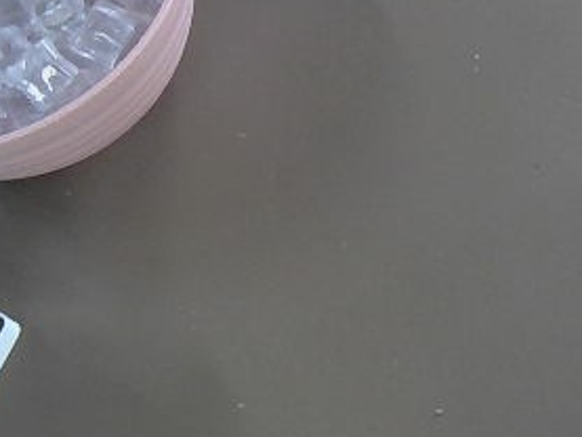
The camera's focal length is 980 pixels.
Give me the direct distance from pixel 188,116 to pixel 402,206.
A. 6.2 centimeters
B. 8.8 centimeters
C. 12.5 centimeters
C
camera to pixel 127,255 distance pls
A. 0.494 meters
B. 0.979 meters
A
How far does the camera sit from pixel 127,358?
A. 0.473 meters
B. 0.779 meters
A
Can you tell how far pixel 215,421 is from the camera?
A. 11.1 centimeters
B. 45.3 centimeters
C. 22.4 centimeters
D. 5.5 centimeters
B
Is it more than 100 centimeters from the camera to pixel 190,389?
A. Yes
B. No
B
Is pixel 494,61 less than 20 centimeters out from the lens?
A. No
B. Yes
A
